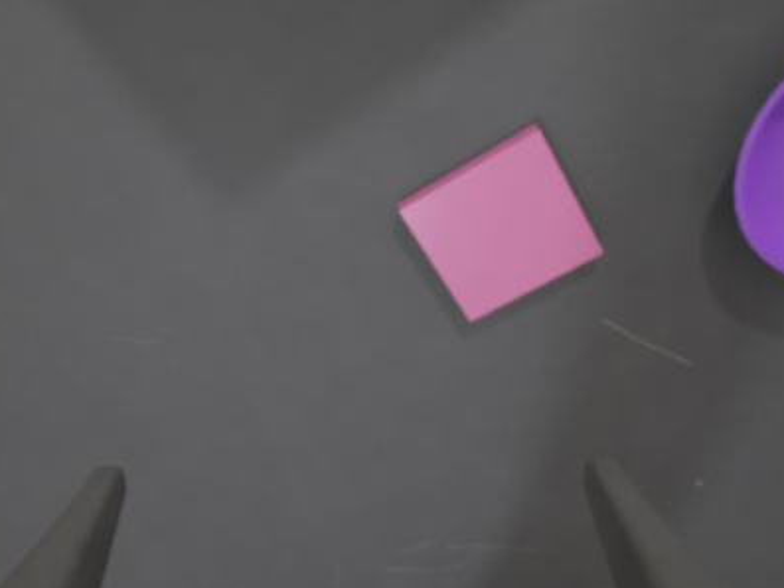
<question>Sideways distance, fingertips to the tile at pixel column 500, row 223? Tell me briefly.</question>
<answer>Estimate: 6.4 centimeters right.</answer>
<question>Required end-effector translation to pixel column 60, row 492? Tell me briefly.</question>
<answer>15.0 centimeters left, 17.8 centimeters down and 18.2 centimeters forward, gripper frame.</answer>
<question>Operator question: how far should I jog the arm left/right and up/down to center on pixel column 338, row 152? Tell me briefly.</question>
<answer>Adjust 0.3 centimeters left and 0.9 centimeters up.</answer>
<question>Work out how far the tile at pixel column 500, row 223 is from the camera's viewpoint. Tell me briefly.</question>
<answer>Depth: 32.5 centimeters.</answer>
